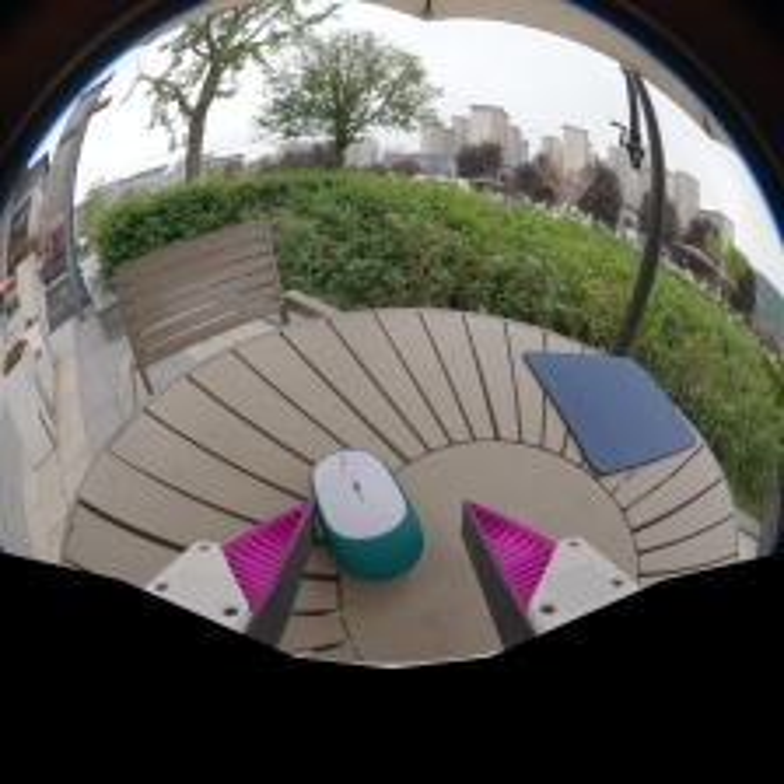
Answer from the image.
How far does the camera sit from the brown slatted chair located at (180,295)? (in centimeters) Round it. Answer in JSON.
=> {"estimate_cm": 61}
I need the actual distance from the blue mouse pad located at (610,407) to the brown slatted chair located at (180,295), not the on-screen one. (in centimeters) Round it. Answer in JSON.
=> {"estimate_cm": 90}
